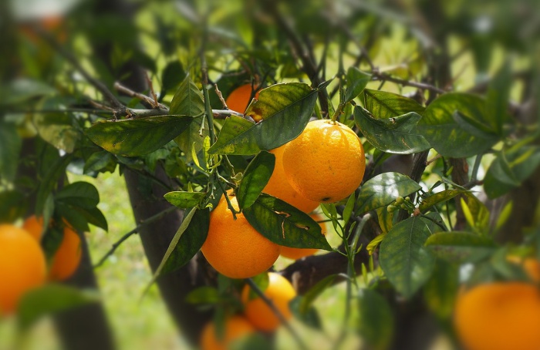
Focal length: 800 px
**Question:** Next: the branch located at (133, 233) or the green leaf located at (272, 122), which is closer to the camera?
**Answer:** The green leaf is nearer the lens.

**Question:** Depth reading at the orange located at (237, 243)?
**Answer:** I'd estimate 28.6 inches.

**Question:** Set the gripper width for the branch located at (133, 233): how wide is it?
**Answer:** Roughly 0.2 inches.

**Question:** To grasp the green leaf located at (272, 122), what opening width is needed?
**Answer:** Best guess: 1.8 inches.

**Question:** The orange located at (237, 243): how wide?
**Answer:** Best guess: 2.8 inches.

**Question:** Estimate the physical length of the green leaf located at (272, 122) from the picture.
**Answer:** around 4.3 inches

